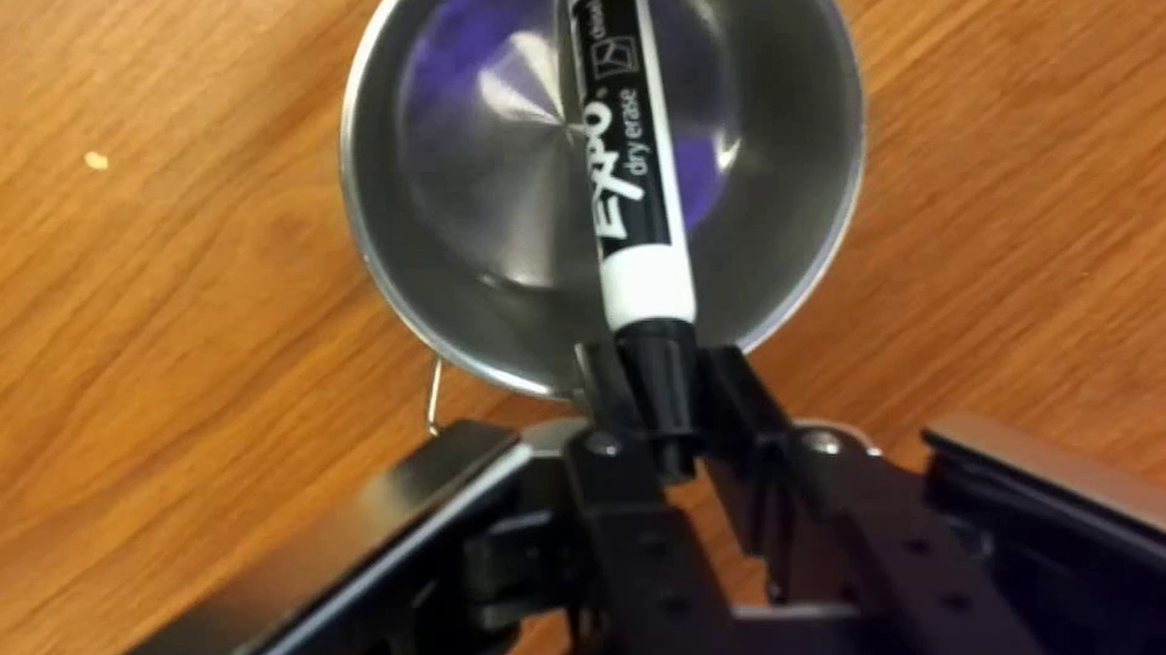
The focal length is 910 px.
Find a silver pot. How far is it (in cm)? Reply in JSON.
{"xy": [467, 191], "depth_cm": 20.9}
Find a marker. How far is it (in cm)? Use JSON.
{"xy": [638, 218], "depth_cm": 16.8}
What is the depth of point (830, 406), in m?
0.244
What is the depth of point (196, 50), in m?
0.218
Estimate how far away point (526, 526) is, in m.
0.121
